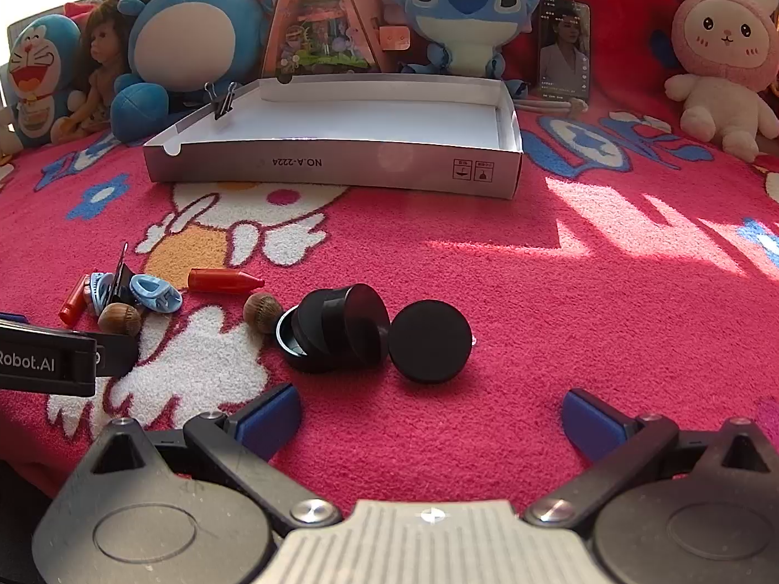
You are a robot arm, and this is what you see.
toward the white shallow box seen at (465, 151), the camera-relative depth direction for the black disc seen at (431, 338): farther
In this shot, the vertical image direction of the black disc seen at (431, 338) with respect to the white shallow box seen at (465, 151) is down.
